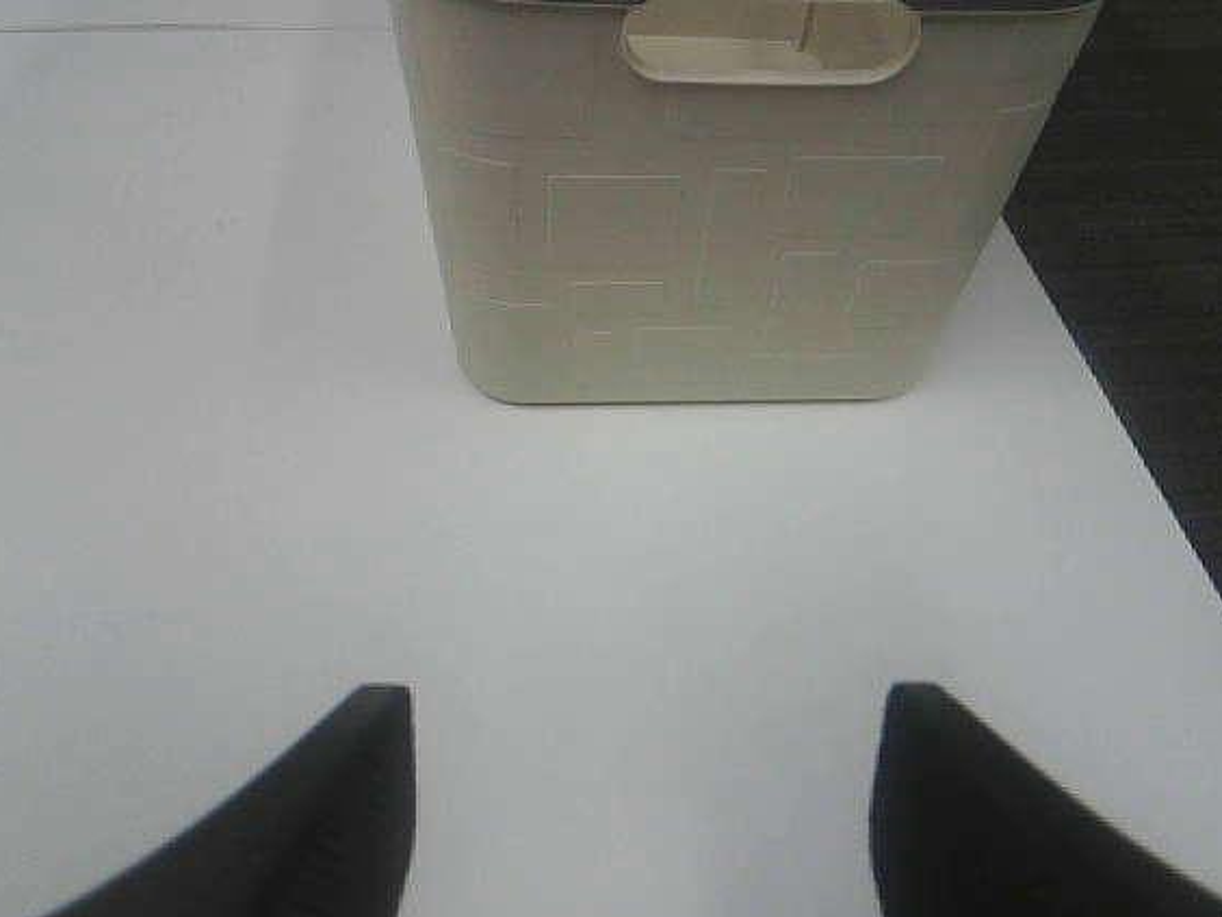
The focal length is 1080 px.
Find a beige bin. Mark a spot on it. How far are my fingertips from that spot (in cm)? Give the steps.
Where the fingertips would meet: at (648, 765), depth ≈ 12.0 cm
Beige bin: at (744, 207), depth ≈ 34.7 cm
Ahead = object depth − fingertip depth = 34.7 − 12.0 = 22.7 cm
Right of the fingertips ≈ 3.1 cm
Down from the fingertips ≈ -11.9 cm
Total distance = √(ahead² + right² + down²) = √(22.7² + 3.1² + (-11.9)²) = 25.8 cm
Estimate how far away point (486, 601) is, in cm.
37.1
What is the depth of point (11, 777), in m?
0.32
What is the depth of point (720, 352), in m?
0.41
